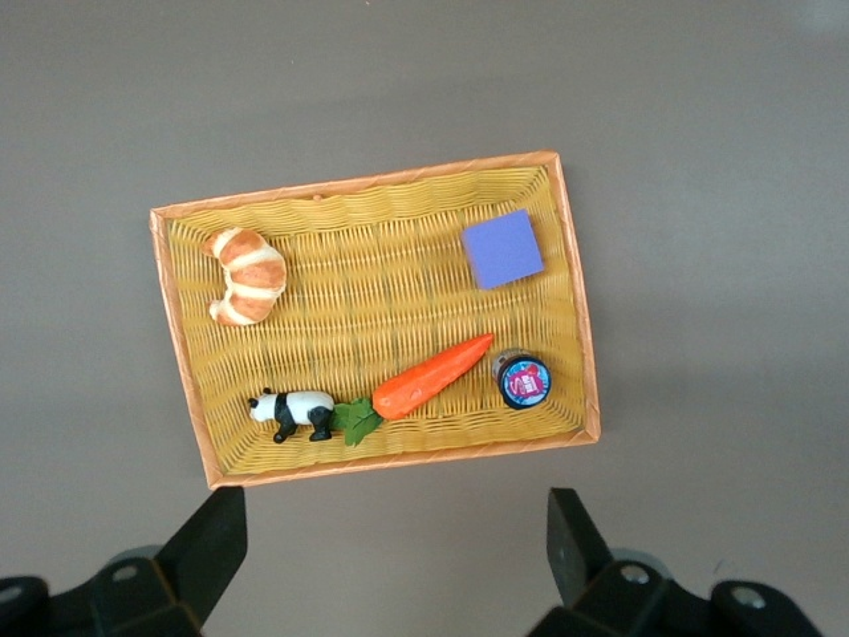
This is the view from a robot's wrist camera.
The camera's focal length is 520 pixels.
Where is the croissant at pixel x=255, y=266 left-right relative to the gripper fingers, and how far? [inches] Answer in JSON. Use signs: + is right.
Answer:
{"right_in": -6.2}
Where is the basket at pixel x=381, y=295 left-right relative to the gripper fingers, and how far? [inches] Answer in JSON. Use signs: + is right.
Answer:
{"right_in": -1.6}
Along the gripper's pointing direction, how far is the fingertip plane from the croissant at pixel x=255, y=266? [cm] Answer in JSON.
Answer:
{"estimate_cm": 34.3}
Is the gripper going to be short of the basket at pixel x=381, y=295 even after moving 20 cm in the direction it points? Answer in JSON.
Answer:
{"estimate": true}
